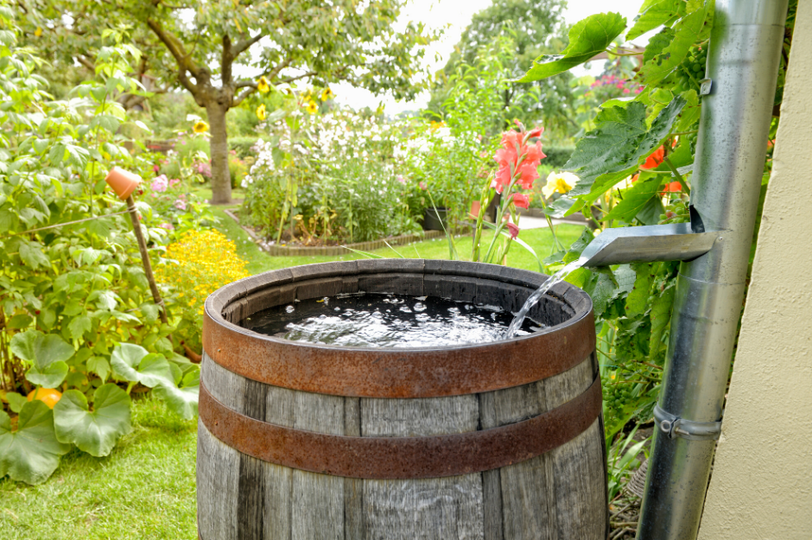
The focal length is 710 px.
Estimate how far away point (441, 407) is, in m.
1.073
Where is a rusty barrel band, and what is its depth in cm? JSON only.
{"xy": [400, 449], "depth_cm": 106.8}
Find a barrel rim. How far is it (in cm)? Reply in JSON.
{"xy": [403, 359], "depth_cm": 105.7}
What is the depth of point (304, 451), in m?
1.094
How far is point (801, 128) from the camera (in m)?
1.025
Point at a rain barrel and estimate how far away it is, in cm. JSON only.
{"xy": [401, 418], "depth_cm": 107.3}
